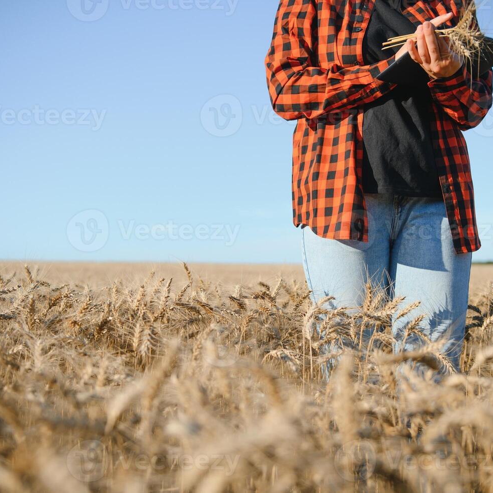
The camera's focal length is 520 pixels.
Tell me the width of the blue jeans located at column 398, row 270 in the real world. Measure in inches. I'd estimate 16 inches.
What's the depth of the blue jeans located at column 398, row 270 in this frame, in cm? 118 centimeters.
